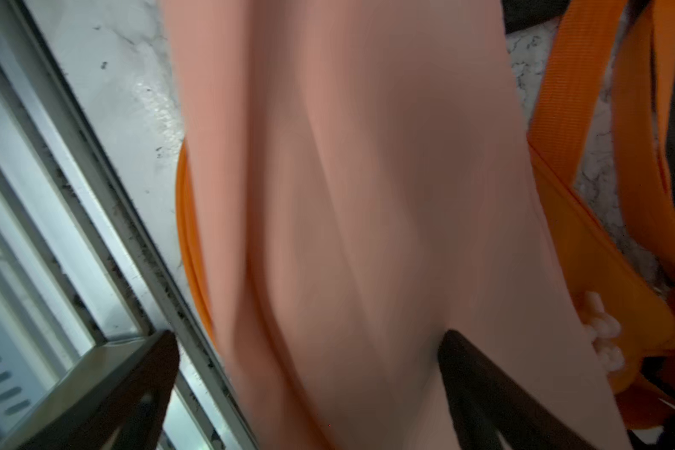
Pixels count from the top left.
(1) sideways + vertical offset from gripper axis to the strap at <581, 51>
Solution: Right 147 mm, then up 80 mm.
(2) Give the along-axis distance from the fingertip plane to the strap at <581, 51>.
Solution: 110 mm.
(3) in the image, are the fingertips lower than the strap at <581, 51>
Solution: Yes.
